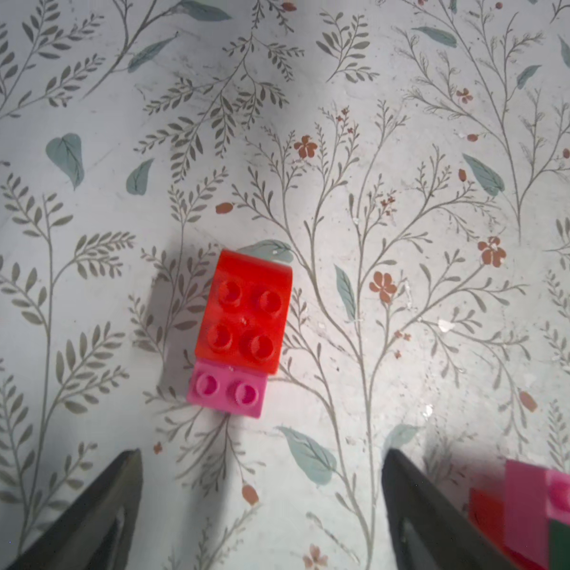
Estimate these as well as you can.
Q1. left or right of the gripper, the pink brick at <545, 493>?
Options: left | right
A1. right

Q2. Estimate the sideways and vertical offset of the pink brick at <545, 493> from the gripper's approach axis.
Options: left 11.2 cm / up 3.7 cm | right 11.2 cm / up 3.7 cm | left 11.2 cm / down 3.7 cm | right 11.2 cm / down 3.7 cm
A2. right 11.2 cm / down 3.7 cm

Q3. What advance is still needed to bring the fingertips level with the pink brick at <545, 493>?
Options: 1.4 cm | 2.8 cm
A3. 1.4 cm

